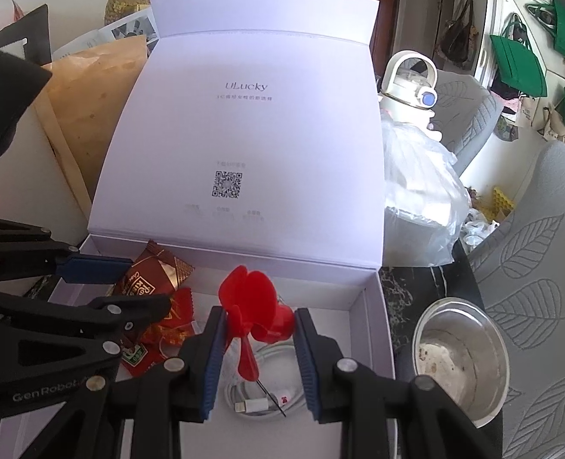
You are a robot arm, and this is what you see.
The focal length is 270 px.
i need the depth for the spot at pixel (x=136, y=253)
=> Roughly 7.1 inches.
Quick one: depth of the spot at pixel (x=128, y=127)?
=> Roughly 7.4 inches.
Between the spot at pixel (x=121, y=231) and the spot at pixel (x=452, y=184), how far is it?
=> Roughly 11.0 inches.
